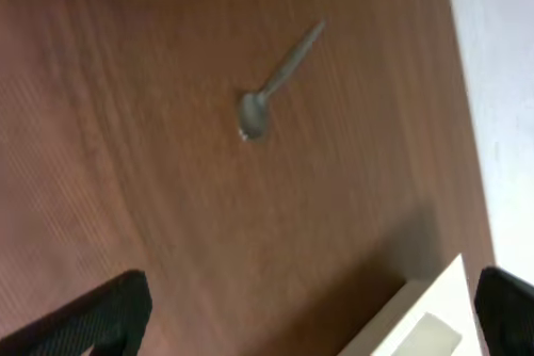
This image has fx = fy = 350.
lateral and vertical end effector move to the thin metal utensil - Left 4.4 centimetres, up 0.4 centimetres.
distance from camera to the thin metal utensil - 25.0 centimetres.
